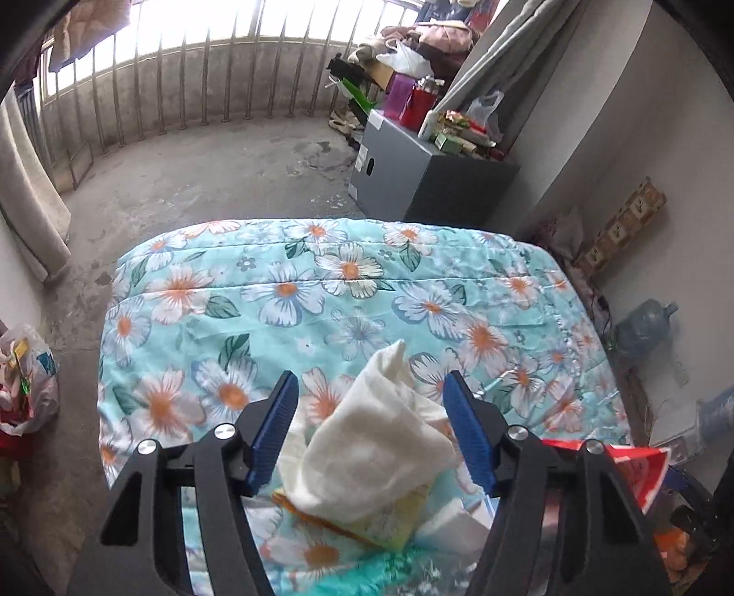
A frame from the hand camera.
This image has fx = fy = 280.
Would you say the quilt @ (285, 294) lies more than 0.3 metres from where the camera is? nope
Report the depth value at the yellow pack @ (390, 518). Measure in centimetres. ~14 centimetres
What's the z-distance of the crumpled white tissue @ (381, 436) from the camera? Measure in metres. ~0.14 metres
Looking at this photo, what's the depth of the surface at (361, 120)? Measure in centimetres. ~109 centimetres
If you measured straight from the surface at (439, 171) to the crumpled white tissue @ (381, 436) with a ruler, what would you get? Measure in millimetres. ~811 millimetres
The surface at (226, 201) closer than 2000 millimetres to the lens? yep
